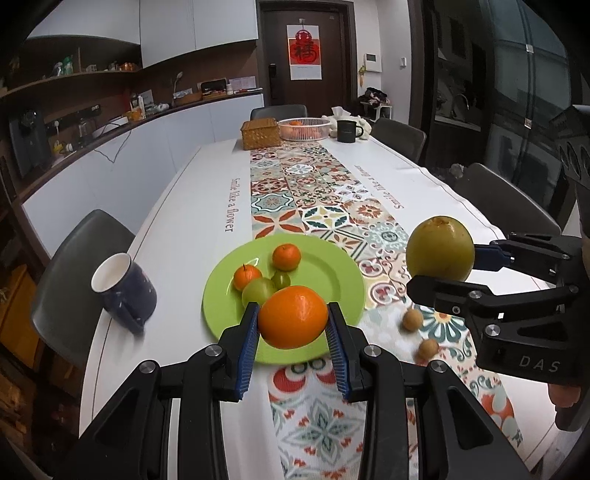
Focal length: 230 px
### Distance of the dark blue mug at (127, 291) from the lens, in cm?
Roughly 24 cm.

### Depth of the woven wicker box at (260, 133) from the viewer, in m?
It's about 0.83 m away.

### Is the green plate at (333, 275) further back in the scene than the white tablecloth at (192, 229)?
nope

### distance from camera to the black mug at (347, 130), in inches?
34 in or so.

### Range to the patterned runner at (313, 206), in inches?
Close to 19 in.

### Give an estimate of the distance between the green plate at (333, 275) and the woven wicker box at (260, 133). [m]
Best guess: 0.75 m.

